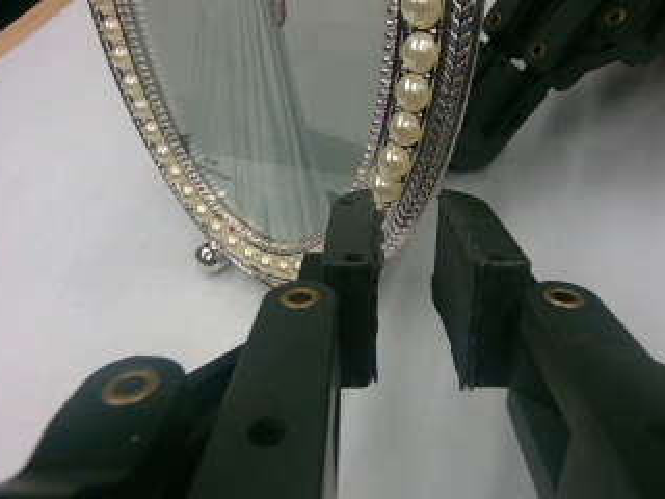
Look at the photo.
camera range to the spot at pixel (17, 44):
14.7 in
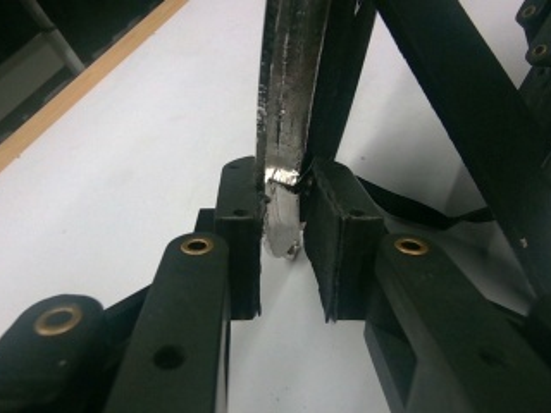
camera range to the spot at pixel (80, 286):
8.3 in
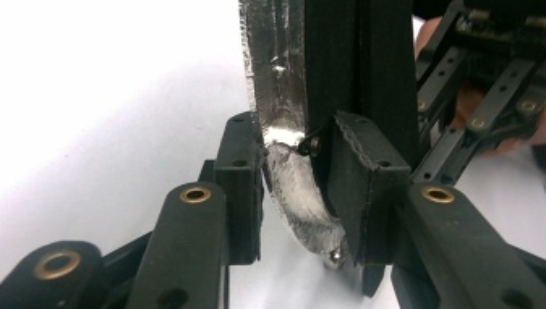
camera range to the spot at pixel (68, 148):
6.6 in
